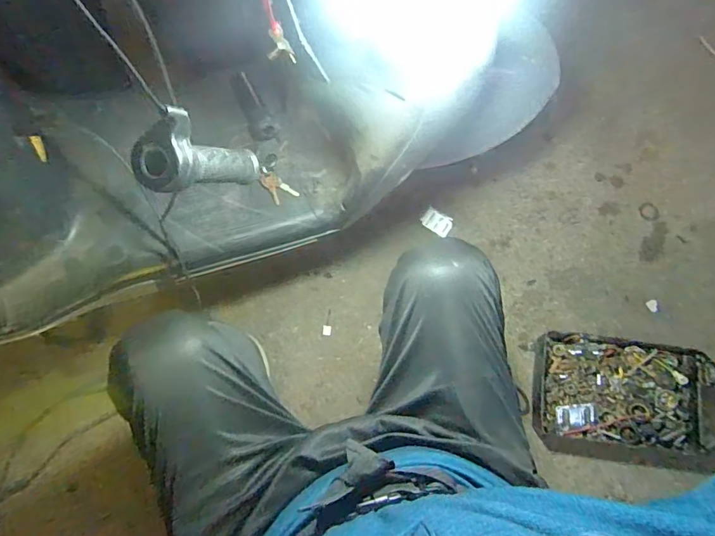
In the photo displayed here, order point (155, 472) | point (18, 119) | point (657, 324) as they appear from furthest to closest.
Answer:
1. point (657, 324)
2. point (18, 119)
3. point (155, 472)

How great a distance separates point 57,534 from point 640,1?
5.557ft

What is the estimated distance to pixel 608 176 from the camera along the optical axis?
3.494ft

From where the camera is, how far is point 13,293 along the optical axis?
0.702m

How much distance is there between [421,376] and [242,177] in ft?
1.003

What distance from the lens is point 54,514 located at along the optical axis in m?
0.971

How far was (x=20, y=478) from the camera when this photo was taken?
39.13 inches

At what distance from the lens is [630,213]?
102.5 cm

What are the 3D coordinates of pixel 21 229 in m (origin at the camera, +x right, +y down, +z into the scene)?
(-0.461, -0.054, 0.657)

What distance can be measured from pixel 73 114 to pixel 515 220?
871 millimetres

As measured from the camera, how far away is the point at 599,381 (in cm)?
91.2

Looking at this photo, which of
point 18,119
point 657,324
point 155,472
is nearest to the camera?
point 155,472

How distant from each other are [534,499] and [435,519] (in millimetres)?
70

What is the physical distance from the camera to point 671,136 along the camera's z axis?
1026 millimetres

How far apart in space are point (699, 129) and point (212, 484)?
1.180 metres

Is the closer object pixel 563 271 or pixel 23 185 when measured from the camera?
pixel 23 185

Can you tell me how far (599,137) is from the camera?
1071mm

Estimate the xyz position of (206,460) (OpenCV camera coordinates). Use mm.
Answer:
(-161, 209, 502)

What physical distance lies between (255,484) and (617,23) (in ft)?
4.015

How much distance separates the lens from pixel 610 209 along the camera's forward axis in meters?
1.029

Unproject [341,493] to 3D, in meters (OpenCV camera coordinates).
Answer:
(-0.012, 0.180, 0.365)

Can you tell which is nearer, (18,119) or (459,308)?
(459,308)

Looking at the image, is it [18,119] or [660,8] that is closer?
[18,119]
